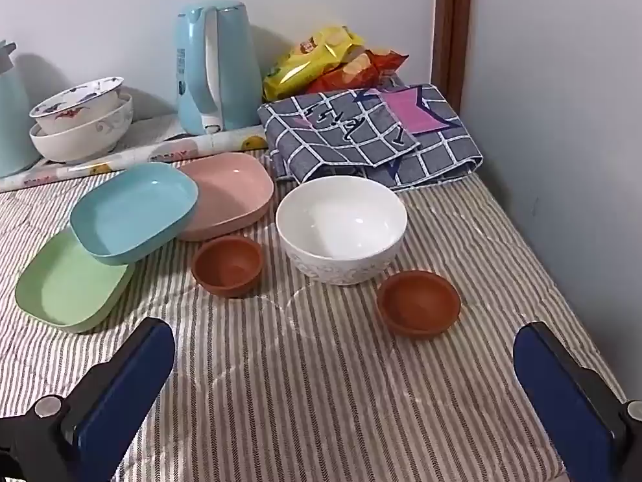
Of the striped table cloth seen at <298, 429> and the white bowl seen at <342, 226>, the camera is closer to the striped table cloth.
To fit around the white bowl seen at <342, 226>, the fingers should spread 120 millimetres.
The camera depth at the small brown bowl seen at <226, 265> is 389 millimetres.
